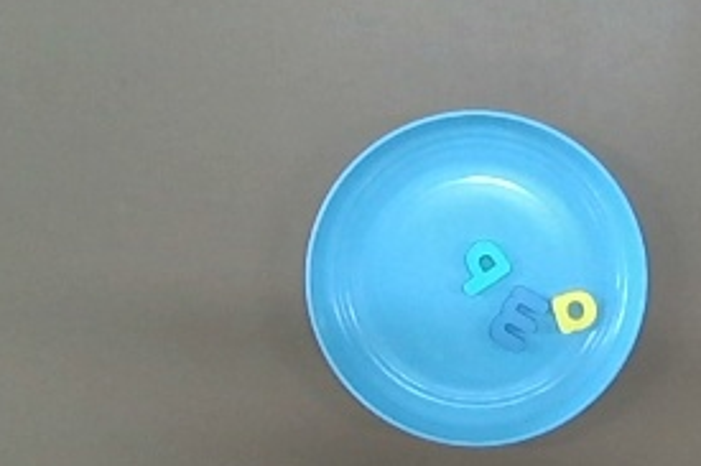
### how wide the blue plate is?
Somewhere near 19.5 cm.

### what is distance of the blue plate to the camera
Somewhere near 58.6 cm.

